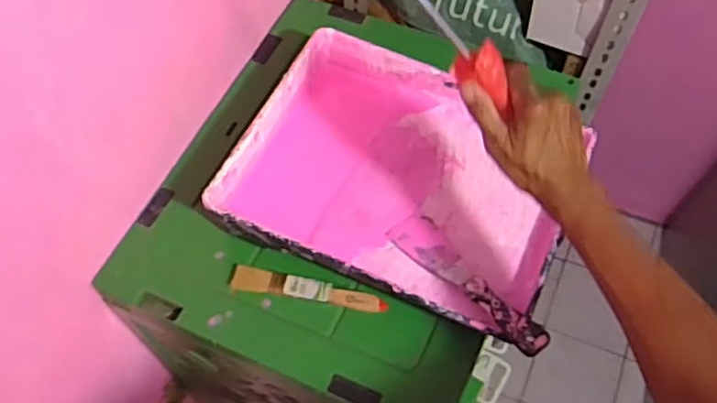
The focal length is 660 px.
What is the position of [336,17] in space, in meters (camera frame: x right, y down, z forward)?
(-0.030, -0.257, 0.925)

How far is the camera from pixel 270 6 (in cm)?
90.5

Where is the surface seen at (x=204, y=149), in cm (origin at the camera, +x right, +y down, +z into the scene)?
(-18.9, -6.4, 81.5)

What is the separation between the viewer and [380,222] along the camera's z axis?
0.728m

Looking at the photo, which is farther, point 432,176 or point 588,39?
point 588,39

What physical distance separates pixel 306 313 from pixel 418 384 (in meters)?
0.137

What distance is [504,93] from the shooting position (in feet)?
1.768

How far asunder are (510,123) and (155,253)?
1.409 ft

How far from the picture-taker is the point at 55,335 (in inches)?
27.79

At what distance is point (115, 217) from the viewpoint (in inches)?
28.62

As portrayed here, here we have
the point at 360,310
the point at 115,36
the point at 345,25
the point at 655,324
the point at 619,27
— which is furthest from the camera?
the point at 345,25

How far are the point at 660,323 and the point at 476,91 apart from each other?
0.220 meters

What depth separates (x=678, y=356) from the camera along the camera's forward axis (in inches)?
16.94

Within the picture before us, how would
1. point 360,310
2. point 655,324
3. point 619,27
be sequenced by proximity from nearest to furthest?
1. point 655,324
2. point 360,310
3. point 619,27

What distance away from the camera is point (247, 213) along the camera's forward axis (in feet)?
2.377

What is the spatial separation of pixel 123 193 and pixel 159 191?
6.3 centimetres

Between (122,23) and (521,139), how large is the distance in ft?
1.288

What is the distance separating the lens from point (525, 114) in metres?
0.529

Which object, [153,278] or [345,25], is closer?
[153,278]

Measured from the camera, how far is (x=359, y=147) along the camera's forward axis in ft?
2.563

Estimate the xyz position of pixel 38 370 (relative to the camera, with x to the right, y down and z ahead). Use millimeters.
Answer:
(-338, 179, 699)

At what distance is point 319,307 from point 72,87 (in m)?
0.323
